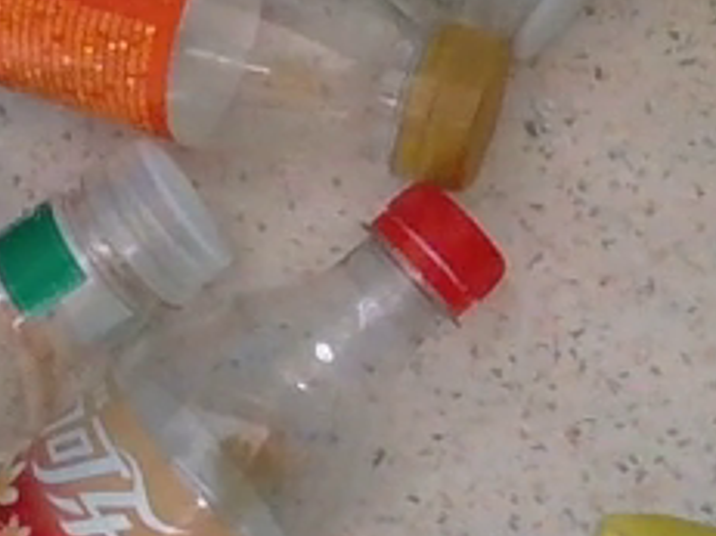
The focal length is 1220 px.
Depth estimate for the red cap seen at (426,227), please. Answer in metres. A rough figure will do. Roughly 0.27 metres from the viewpoint.
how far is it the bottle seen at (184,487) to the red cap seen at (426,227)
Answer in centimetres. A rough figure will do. Best guess: 8 centimetres.
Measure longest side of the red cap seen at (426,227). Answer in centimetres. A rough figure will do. around 3 centimetres
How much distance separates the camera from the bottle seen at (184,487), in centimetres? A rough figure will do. Roughly 25 centimetres.
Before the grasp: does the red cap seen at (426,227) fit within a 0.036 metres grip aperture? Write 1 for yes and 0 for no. 1
